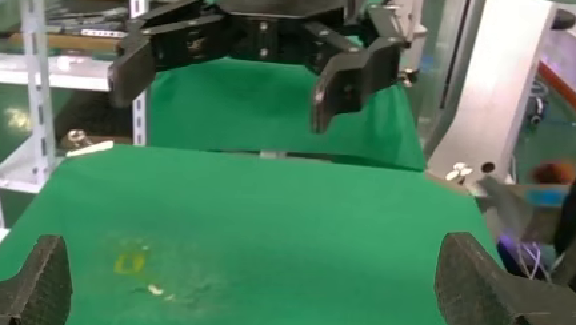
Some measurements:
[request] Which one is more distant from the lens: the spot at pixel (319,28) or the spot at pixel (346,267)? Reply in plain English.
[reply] The spot at pixel (346,267).
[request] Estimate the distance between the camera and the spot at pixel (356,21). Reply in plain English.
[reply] 38 cm or so.
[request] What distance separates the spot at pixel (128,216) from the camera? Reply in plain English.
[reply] It's 70 cm away.
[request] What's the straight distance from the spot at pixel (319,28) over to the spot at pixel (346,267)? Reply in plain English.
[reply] I'd say 37 cm.
